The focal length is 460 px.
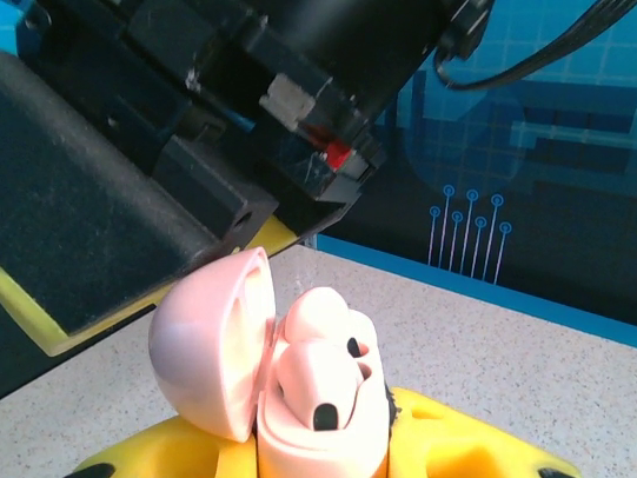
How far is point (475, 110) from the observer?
633 mm

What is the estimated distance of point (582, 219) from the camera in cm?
60.4

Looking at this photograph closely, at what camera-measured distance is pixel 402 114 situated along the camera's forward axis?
0.699 meters

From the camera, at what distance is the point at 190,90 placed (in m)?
0.084

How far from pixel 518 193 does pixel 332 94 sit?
24.45 inches

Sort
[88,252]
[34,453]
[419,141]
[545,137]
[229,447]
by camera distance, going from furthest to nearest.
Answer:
1. [419,141]
2. [545,137]
3. [34,453]
4. [88,252]
5. [229,447]

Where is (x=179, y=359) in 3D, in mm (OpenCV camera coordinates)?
(-19, 16, 62)

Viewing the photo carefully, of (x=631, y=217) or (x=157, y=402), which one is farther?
(x=631, y=217)

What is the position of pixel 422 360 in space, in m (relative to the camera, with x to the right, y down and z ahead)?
(0.124, 0.146, 0.547)

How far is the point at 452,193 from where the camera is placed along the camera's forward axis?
698 mm

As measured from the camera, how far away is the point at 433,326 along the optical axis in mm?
606

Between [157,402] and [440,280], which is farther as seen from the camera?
[440,280]

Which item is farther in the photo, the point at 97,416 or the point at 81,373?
the point at 81,373

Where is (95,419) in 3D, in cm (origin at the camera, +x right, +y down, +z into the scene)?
(-23.5, 19.1, 47.5)

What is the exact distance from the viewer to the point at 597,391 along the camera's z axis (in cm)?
49.6

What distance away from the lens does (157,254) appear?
82 millimetres

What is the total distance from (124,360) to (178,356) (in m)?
0.559

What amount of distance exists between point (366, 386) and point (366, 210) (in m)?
0.743

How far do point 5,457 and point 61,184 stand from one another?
1.595ft

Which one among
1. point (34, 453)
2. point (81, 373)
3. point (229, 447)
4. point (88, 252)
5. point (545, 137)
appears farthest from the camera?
point (545, 137)

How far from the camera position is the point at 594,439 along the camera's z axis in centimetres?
44.0

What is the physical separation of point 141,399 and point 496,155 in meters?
0.549

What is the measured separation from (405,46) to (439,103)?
1.941ft
